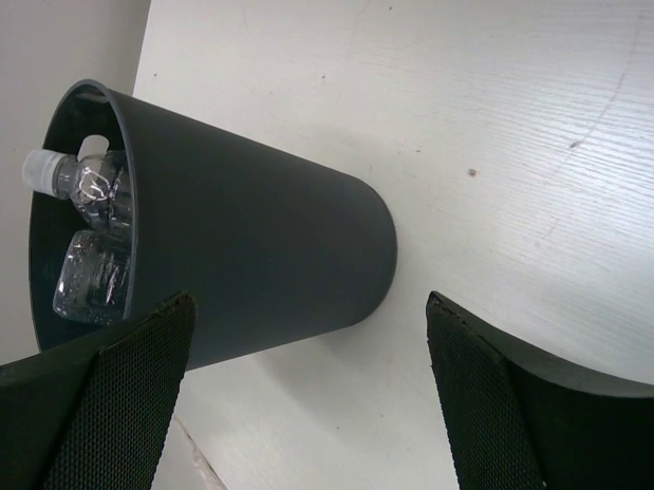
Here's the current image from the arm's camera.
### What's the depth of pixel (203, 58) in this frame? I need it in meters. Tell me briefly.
From where the picture was taken, pixel (203, 58) is about 0.622m away.

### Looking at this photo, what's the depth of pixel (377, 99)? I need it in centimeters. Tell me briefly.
Measured from the camera, pixel (377, 99) is 40.2cm away.

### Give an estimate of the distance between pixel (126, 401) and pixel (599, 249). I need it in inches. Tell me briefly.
The distance from pixel (126, 401) to pixel (599, 249) is 11.4in.

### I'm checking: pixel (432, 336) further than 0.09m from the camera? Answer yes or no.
yes

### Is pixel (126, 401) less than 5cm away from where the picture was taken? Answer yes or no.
no

